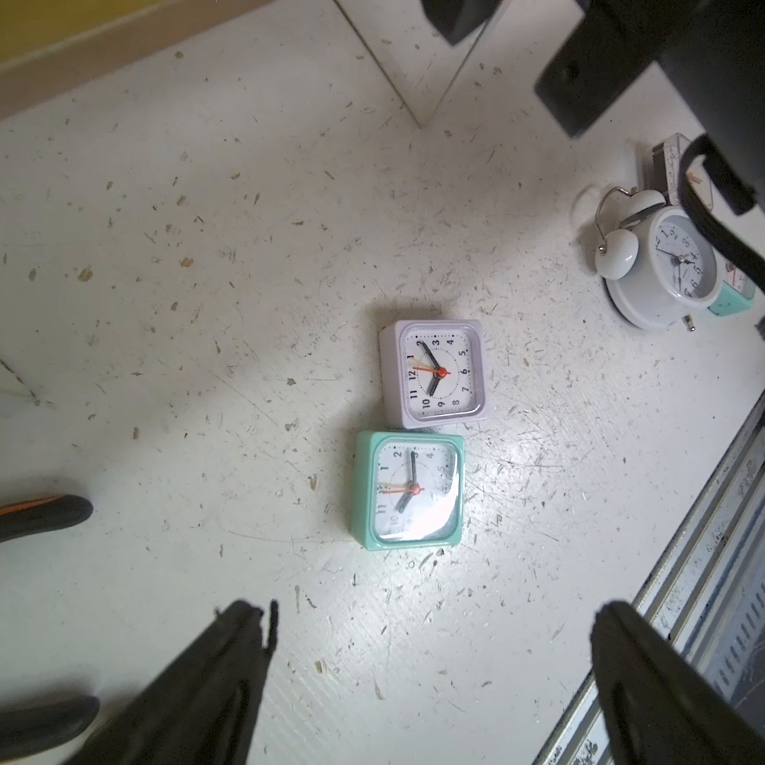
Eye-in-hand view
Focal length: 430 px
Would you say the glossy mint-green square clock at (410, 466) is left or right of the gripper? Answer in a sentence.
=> For the glossy mint-green square clock at (410, 466), it's left.
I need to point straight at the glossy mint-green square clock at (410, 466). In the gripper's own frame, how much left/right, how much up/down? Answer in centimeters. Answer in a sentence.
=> In the gripper's frame, pointing the fingers straight at the glossy mint-green square clock at (410, 466) calls for a shift of 1.2 cm left and 5.9 cm down.
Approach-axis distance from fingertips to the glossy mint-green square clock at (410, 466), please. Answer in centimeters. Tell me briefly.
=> 13.0 cm or so.
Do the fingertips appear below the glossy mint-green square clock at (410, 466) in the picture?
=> Yes.
